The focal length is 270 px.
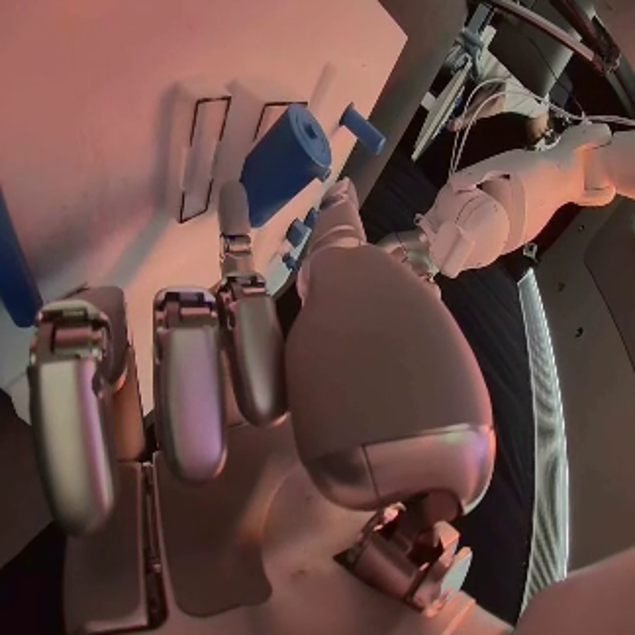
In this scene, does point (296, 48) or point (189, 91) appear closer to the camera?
point (189, 91)

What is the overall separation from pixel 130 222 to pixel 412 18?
316 millimetres

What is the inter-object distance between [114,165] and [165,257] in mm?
71

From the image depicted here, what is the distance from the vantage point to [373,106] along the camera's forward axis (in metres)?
0.27

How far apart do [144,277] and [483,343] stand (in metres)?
1.98

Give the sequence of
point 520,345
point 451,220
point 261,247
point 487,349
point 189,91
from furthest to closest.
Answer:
point 520,345, point 487,349, point 451,220, point 261,247, point 189,91

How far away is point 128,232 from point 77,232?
0.03 m

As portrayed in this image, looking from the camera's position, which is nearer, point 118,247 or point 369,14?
point 118,247

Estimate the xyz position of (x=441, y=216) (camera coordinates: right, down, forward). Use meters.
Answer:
(0.174, -0.105, 0.331)

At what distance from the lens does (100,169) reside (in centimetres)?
7.1

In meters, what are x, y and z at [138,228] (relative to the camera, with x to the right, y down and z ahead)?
(-0.089, -0.033, 0.108)

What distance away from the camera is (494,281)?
219.3 cm

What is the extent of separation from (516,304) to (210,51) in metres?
3.08

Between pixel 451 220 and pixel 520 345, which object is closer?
pixel 451 220

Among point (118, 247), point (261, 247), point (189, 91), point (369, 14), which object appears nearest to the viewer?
point (189, 91)

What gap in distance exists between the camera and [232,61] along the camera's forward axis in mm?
88

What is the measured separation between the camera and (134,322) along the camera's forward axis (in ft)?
0.49

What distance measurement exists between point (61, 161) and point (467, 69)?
67.56 inches

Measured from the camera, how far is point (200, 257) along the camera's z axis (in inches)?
6.98

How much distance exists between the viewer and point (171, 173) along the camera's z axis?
0.10 metres

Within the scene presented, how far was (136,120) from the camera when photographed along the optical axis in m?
0.07

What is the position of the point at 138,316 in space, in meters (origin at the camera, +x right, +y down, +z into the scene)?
(-0.119, 0.003, 0.151)

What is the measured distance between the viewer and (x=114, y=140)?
6.8 centimetres
